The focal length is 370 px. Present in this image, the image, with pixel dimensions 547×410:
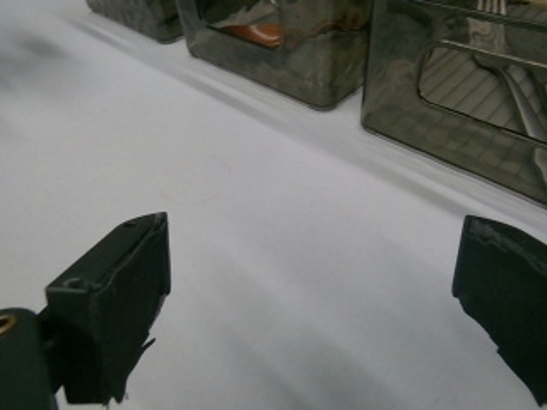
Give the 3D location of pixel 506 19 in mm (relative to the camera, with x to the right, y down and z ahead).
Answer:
(89, -71, 140)

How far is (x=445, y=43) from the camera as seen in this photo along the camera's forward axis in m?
0.161

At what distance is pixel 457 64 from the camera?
163 mm

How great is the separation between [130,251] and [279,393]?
0.082 m

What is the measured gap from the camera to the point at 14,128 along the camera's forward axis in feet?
0.843

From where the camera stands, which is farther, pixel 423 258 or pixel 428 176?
pixel 428 176

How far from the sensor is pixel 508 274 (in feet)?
0.251

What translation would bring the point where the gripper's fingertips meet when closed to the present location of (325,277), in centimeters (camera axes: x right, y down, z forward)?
(1.3, 2.4, 4.3)

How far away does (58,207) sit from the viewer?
19.9 cm

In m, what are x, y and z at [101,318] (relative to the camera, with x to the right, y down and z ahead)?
(-0.029, 0.019, 0.062)

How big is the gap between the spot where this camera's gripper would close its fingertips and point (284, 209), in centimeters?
7.1

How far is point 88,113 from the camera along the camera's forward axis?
10.34 inches

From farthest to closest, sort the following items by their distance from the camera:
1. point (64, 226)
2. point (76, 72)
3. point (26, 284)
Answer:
point (76, 72) > point (64, 226) > point (26, 284)

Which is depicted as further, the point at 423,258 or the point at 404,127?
the point at 404,127

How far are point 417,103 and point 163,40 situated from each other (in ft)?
0.798

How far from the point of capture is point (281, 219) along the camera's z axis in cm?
17.9

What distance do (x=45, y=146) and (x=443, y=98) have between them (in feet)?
0.780

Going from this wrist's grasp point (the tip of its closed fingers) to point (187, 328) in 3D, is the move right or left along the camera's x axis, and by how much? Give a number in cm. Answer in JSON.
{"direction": "left", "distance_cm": 4.3}

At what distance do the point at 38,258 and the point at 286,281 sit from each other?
11.9cm

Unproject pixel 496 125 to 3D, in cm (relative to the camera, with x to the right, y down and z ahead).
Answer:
(10.0, -3.6, 16.6)

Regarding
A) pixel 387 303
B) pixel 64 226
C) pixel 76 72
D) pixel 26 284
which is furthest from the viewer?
pixel 76 72

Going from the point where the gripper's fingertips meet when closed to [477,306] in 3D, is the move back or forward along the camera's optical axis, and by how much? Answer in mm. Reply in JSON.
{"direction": "back", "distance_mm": 26}

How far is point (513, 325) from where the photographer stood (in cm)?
7.5

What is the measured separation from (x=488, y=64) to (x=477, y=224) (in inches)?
4.03

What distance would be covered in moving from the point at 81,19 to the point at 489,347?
46.1 cm

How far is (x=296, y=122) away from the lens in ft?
0.764
